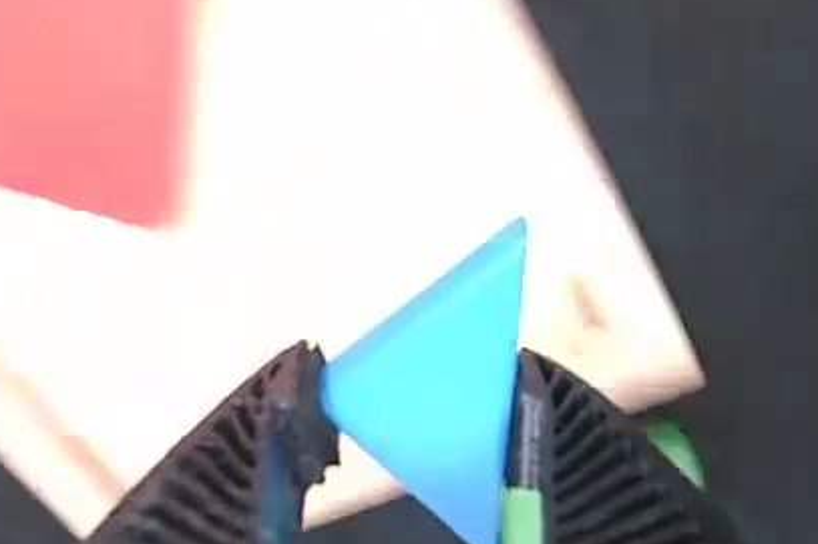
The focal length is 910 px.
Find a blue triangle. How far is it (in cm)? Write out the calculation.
Pixel: (421, 390)
Opposite edges: (323, 373), (514, 389)
Size in pixels = sqrt((514 - 323)^2 + (389 - 373)^2) = 192 px
Actual size ≈ 2.5 cm
Distance from the camera = focal length * actual size / size in pixels = 910 * 2.5 / 192 = 11.8 cm
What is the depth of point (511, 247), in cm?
11.3
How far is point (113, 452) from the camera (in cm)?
17.8
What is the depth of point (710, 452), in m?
0.181
